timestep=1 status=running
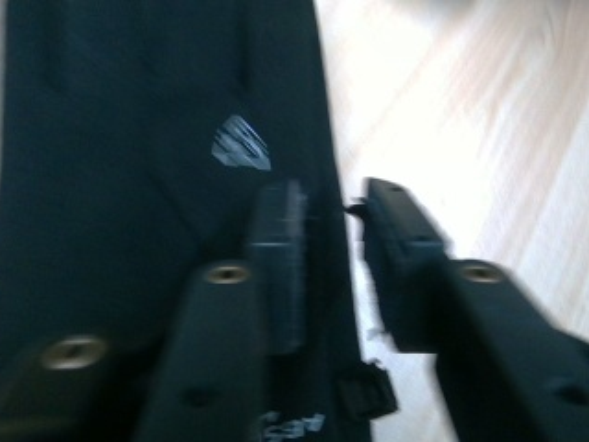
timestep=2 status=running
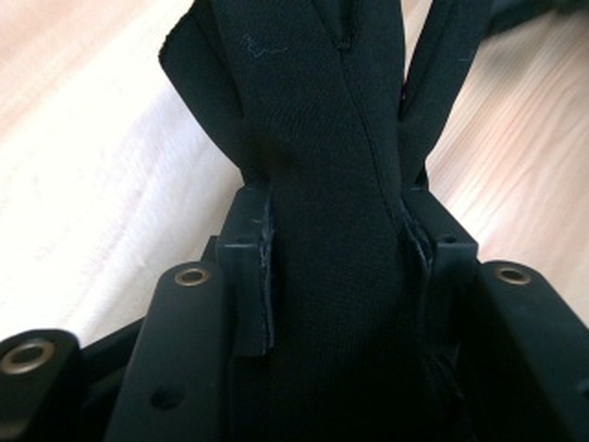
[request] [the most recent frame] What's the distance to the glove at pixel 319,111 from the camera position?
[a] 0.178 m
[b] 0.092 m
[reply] b
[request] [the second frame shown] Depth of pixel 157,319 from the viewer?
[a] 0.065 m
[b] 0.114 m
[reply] a
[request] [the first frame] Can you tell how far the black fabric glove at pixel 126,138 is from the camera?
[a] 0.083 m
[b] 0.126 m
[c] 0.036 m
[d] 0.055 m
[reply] b
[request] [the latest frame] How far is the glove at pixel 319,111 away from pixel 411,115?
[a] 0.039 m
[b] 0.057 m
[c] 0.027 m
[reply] c
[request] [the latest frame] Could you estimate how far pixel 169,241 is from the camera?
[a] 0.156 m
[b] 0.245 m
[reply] a
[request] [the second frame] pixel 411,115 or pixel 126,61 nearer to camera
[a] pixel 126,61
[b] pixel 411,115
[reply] b
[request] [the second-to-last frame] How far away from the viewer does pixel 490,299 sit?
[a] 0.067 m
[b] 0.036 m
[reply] a
